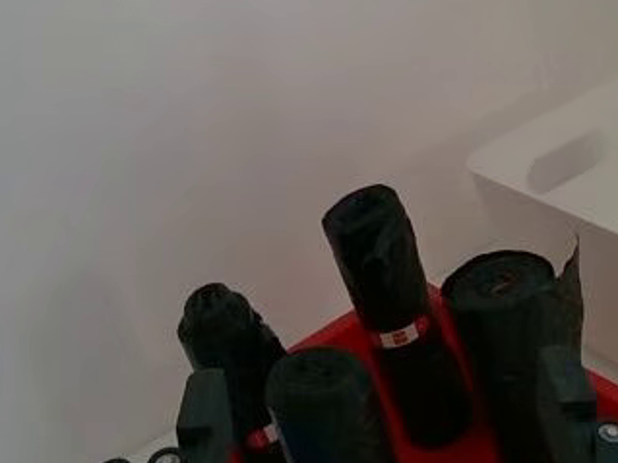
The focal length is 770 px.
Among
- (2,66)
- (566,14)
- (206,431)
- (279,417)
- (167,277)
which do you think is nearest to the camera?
(206,431)

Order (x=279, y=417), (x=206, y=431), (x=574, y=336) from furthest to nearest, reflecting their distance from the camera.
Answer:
(x=574, y=336) > (x=279, y=417) > (x=206, y=431)

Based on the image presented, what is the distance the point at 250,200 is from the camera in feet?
1.797

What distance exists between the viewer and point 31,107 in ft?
1.525

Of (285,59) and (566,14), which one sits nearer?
(285,59)

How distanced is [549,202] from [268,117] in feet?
0.664

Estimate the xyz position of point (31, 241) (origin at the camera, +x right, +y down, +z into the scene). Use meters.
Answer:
(-0.172, 0.005, 0.488)

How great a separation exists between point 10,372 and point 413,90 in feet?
1.119

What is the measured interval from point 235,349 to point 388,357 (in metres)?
0.103

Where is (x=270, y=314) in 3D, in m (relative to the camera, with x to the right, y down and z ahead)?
(-0.028, 0.060, 0.581)

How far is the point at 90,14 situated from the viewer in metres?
0.464

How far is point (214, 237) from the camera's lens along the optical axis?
54.3 centimetres

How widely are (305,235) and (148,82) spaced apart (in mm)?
164

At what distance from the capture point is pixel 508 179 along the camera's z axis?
1.831ft

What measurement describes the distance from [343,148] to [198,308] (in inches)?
9.10

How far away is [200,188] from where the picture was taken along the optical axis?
1.733ft

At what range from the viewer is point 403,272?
1.340 feet

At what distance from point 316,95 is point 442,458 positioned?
10.04 inches

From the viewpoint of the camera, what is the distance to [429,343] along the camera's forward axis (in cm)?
43.2

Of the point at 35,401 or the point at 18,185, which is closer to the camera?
the point at 18,185

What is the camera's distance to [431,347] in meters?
0.434

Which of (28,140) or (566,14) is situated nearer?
(28,140)

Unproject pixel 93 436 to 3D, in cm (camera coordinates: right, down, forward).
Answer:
(-14.5, 13.7, 54.6)
